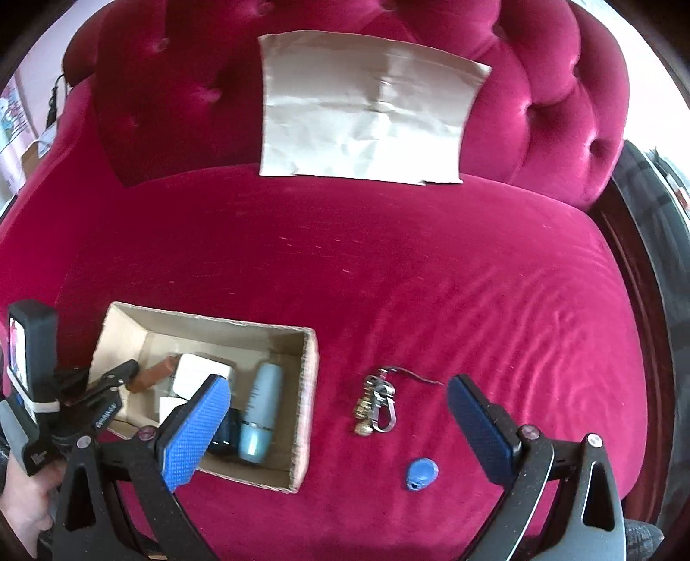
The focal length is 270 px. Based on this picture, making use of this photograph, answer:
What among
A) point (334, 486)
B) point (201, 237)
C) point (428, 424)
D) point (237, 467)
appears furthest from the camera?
point (201, 237)

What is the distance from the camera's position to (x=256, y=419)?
190 mm

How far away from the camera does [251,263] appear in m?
0.289

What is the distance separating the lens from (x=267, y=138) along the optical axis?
337mm

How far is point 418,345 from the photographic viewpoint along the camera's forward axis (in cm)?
25.0

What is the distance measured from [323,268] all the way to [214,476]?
246 millimetres

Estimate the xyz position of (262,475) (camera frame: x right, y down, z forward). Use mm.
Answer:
(-60, 135, 162)

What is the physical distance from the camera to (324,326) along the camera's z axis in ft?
0.847

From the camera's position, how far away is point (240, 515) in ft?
0.564

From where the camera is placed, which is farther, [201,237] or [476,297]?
[201,237]

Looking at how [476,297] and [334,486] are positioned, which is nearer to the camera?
[334,486]

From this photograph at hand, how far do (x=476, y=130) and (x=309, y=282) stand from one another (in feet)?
1.174

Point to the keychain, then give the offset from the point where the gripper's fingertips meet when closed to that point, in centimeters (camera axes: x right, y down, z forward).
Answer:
(378,404), offset (3.1, 5.6, 8.8)

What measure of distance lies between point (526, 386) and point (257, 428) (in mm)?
274

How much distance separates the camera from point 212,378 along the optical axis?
0.324ft

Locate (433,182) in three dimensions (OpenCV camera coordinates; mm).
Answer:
(139, -176, 357)

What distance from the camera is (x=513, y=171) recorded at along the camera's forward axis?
0.367m

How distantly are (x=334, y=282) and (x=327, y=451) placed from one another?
0.169m
